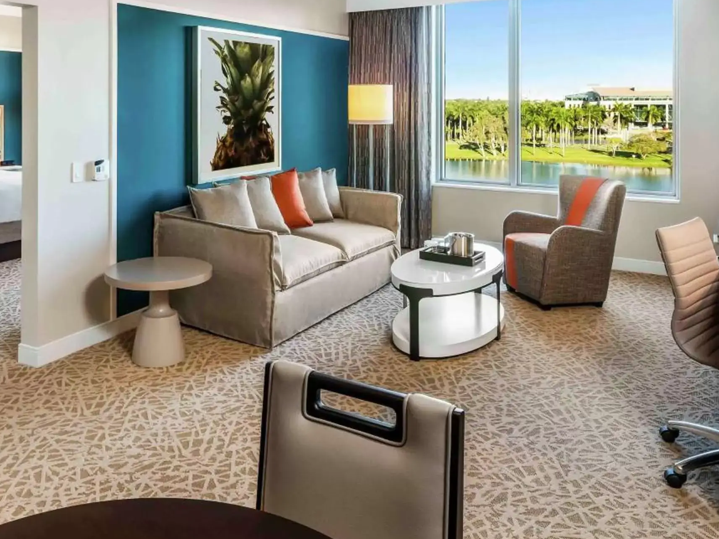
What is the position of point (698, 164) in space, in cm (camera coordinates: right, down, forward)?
(279, -87, 601)

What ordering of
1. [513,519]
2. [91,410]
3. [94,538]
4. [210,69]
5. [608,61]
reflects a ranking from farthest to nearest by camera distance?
[608,61] > [210,69] > [91,410] > [513,519] > [94,538]

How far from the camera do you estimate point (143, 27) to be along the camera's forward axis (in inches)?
177

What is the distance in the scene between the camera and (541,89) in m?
6.72

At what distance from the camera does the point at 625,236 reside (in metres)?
6.42

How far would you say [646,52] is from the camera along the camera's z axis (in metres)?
6.27

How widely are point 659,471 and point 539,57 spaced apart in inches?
184

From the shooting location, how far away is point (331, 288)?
492cm

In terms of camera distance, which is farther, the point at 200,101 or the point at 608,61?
the point at 608,61

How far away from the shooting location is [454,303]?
5246 mm

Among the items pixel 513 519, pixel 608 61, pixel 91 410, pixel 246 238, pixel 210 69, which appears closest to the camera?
pixel 513 519

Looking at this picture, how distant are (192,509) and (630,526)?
187 centimetres

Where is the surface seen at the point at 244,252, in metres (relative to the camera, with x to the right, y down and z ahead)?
(-0.71, -0.10, 4.29)

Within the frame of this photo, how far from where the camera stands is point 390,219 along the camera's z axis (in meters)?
5.97

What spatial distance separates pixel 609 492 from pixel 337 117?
4991 mm

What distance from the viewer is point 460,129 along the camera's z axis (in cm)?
717

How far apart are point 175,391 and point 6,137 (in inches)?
266

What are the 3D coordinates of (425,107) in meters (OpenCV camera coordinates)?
(0.64, -1.58, 6.94)

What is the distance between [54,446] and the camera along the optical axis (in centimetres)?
303

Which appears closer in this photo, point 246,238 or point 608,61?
point 246,238

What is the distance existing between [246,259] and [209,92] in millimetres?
1511

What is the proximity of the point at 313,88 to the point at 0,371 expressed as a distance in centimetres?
384

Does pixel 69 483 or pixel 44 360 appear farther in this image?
pixel 44 360
